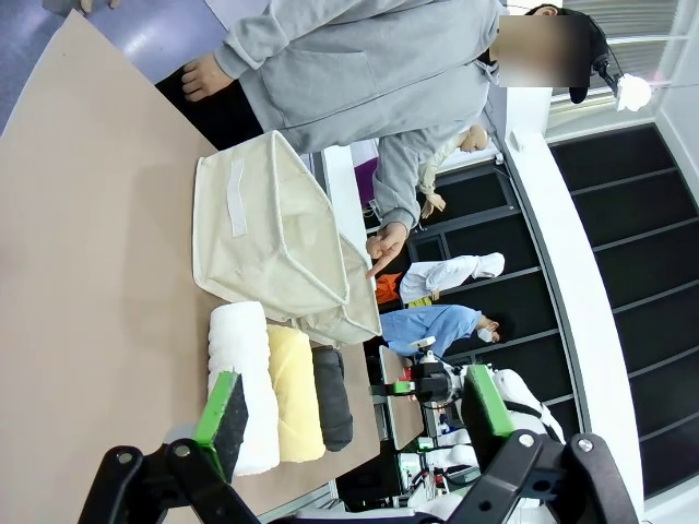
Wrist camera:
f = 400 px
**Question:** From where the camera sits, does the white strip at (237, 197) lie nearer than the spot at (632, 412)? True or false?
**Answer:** true

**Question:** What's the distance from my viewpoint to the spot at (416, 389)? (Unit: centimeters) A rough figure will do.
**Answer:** approx. 87cm

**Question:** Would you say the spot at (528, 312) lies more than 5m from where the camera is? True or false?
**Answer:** false

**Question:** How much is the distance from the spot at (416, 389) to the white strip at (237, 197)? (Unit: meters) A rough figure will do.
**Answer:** approx. 0.59m

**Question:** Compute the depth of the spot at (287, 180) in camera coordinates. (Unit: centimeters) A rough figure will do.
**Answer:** approx. 69cm

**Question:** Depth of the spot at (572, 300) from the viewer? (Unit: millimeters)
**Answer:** approx. 3341mm

